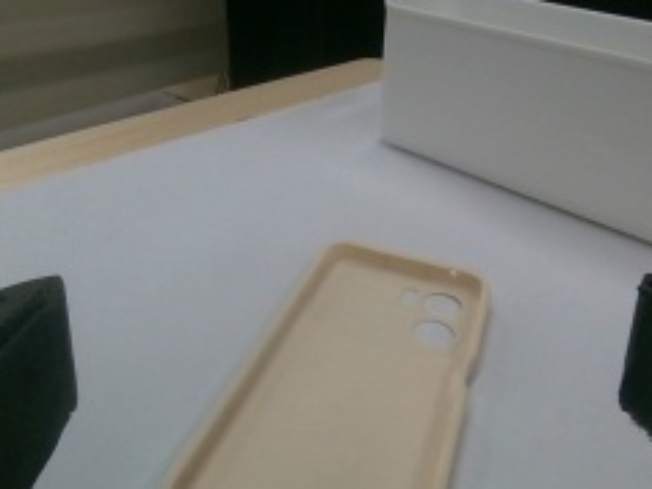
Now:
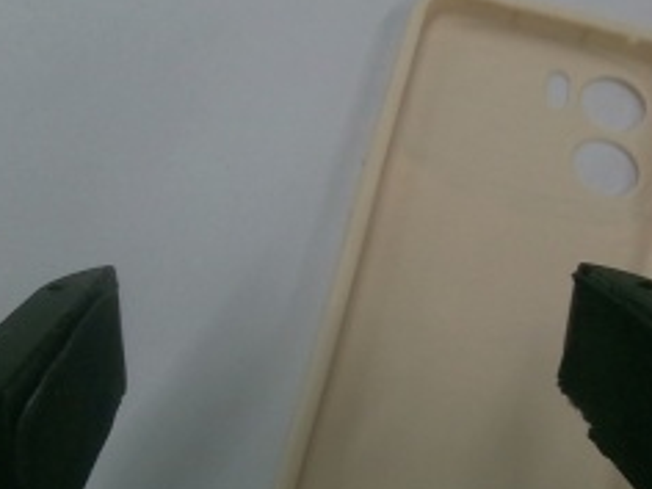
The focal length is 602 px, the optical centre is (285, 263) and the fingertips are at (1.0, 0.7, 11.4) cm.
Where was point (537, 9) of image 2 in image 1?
[396, 256]
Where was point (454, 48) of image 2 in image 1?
[347, 275]
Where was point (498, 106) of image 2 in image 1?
[370, 301]
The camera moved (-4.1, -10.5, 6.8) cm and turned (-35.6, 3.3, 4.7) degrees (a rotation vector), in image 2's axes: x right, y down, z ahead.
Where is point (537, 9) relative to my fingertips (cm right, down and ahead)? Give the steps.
Same point in image 1: (396, 256)
Lens distortion: small
Without the rotation = (396, 256) rotated by (35.6, -3.3, -4.7) degrees = (362, -187)
Shift in y = -187 - 9 = -196 px
Pixels from centre = -187 - 263 = -450 px
Depth = (focal length * move down - pixels from centre * move ahead) / shift = (602 * (-10.5) - (-450) * 6.8) / (-196) = (-6321 - (-3060)) / (-196) = -3261 / (-196) = 16.6 cm
Right of the camera = (x - centre x) * depth / focal length = (537 - 285) * 16.6 / 602 = 6.9 cm
Down from the camera = (y - centre y) * depth / focal length = (9 - 263) * 16.6 / 602 = -7.0 cm
From the fingertips = (right, down, depth) - fingertips = (6.9, -7.0, 16.6) - (1.0, 0.7, 11.4) = (5.9, -7.7, 5.2) cm
Would closing now pinch that exact spot? no
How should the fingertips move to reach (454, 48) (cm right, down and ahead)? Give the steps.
Same point in image 1: (347, 275)
Lens distortion: small
Without the rotation = (347, 275) rotated by (35.6, -3.3, -4.7) degrees = (303, -154)
Shift in y = -154 - 48 = -202 px
Pixels from centre = -154 - 263 = -417 px
Depth = (focal length * move down - pixels from centre * move ahead) / shift = (602 * (-10.5) - (-417) * 6.8) / (-202) = (-6321 - (-2835.6)) / (-202) = -3485.4 / (-202) = 17.3 cm
Right of the camera = (x - centre x) * depth / focal length = (454 - 285) * 17.3 / 602 = 4.9 cm
Down from the camera = (y - centre y) * depth / focal length = (48 - 263) * 17.3 / 602 = -6.2 cm
From the fingertips = (right, down, depth) - fingertips = (4.9, -6.2, 17.3) - (1.0, 0.7, 11.4) = (3.9, -6.9, 5.9) cm
Would closing now pinch that exact spot? no
